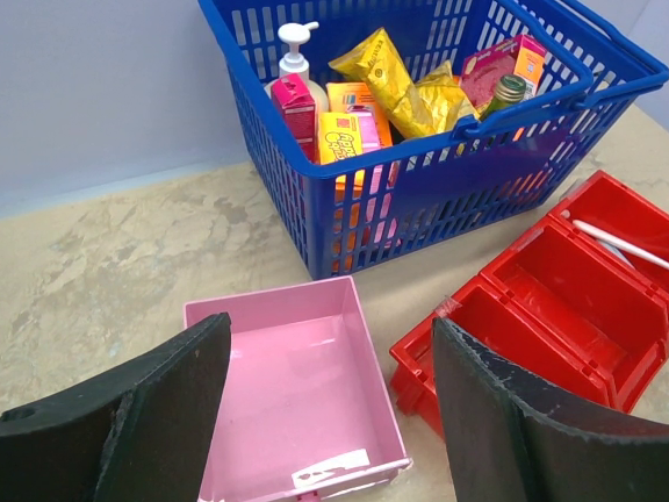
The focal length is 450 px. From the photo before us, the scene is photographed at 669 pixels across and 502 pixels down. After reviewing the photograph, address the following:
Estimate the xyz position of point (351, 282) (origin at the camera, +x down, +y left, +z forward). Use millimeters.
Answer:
(29, -15, 409)

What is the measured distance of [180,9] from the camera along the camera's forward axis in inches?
18.34

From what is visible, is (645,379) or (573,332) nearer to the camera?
(645,379)

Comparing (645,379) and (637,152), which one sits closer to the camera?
(645,379)

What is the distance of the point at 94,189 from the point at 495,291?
47.2 cm

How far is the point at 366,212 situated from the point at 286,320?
136 mm

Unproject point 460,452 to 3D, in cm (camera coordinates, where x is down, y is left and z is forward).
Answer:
(5.0, -3.1, 11.0)

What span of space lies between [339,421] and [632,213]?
0.408 metres

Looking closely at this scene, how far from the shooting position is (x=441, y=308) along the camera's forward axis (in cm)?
39.5

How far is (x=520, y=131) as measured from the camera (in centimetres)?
40.0

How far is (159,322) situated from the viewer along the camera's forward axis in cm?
45.5

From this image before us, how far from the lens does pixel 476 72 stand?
22.34 inches

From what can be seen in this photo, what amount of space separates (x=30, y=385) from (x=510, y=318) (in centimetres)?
43.3

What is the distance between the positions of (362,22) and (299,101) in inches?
7.59

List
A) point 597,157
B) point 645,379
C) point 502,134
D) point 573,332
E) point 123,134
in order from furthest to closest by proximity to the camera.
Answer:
point 597,157 > point 123,134 > point 573,332 > point 645,379 > point 502,134

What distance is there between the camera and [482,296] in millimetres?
416

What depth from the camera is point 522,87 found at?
16.30 inches

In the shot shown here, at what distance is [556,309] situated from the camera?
49.0 centimetres

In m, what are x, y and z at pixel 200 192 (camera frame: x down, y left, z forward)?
(-0.072, 0.164, 0.562)

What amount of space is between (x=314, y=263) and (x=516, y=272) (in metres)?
0.241

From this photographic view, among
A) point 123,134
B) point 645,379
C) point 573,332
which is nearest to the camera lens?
point 645,379

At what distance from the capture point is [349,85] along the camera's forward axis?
548mm

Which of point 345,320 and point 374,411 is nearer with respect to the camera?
point 374,411
